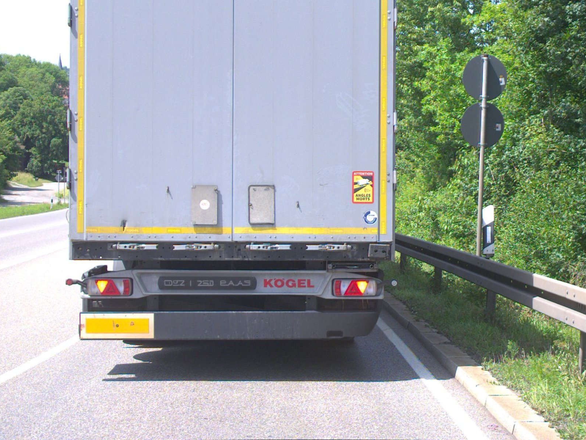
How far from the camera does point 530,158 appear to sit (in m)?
23.4

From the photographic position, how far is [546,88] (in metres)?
23.6

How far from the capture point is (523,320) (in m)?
13.2

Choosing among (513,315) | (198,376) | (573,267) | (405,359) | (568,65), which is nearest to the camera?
(198,376)

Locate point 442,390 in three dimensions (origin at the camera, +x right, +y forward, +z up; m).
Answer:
(1.16, 9.73, -1.31)

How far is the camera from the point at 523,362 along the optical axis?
10533 millimetres

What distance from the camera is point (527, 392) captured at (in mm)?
8959

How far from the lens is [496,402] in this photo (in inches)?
344

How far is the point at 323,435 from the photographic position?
7.95m

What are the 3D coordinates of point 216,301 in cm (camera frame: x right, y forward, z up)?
(-66, 1087, -70)

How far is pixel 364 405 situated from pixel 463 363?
1653 millimetres

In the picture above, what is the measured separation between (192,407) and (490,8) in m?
25.5

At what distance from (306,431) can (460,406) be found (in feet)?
4.85

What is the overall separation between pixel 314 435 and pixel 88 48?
3617 mm

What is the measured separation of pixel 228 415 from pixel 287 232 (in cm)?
174

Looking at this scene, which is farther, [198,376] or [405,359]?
[405,359]

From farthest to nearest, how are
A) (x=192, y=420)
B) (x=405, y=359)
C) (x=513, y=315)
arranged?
(x=513, y=315), (x=405, y=359), (x=192, y=420)

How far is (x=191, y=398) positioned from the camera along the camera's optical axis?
30.5 ft

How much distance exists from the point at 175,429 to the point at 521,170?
54.4ft

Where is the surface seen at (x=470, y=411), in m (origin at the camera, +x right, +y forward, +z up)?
(1.25, 8.80, -1.33)

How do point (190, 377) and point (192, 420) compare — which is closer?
point (192, 420)

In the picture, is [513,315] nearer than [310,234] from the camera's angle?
No

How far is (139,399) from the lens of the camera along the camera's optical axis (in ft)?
30.3
